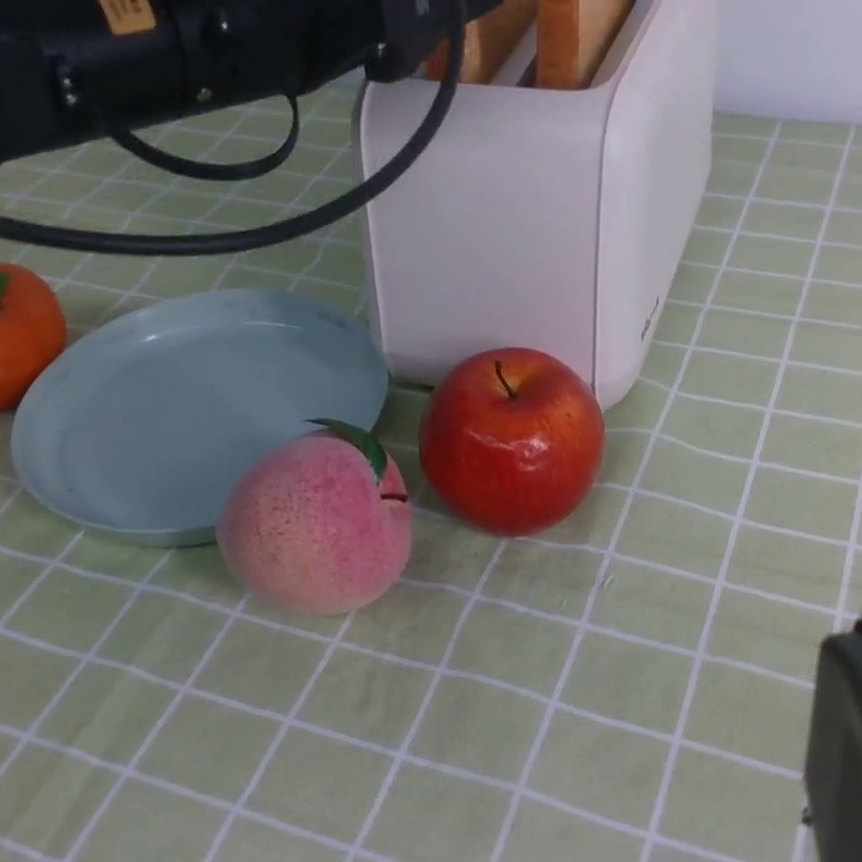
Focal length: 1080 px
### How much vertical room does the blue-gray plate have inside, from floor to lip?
0.6 in

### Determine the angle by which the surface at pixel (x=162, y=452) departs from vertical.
89°

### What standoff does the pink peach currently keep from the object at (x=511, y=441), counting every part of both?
0.5 in

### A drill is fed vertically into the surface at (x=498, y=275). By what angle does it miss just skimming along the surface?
2°

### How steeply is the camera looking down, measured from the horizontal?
41°

